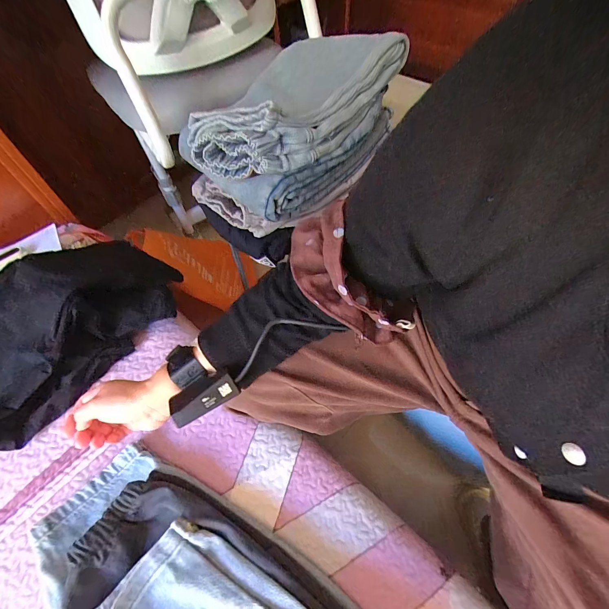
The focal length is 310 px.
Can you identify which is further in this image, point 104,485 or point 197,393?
point 104,485

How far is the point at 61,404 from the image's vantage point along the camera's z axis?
1.565 ft

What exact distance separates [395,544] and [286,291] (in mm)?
355

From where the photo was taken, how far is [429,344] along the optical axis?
1.369 ft

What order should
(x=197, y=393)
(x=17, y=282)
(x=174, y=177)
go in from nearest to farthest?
(x=197, y=393) → (x=17, y=282) → (x=174, y=177)

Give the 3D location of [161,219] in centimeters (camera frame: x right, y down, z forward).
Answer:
(-54.8, -32.4, 119.5)

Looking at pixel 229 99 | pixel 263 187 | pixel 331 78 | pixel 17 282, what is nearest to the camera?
pixel 263 187

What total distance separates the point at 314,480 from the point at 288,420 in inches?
3.73

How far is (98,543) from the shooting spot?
13.87 inches

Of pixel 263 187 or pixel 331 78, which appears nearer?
pixel 263 187

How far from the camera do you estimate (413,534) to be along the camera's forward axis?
423 millimetres

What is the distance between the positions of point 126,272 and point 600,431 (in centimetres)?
65.5

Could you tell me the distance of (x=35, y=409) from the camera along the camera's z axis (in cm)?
45.7

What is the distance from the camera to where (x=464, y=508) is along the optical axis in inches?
27.30

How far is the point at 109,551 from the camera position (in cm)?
35.5

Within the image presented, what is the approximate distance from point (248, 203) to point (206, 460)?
37.6 cm

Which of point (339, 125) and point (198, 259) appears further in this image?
point (198, 259)

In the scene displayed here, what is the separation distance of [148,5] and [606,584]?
1012mm

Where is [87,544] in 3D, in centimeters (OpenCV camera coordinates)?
(-24.2, 26.8, 34.7)

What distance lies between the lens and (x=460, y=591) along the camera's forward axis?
0.38 m

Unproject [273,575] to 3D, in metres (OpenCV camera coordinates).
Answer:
(-0.034, 0.303, 0.348)

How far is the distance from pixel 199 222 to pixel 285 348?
87.1cm

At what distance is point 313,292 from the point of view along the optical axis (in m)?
0.27
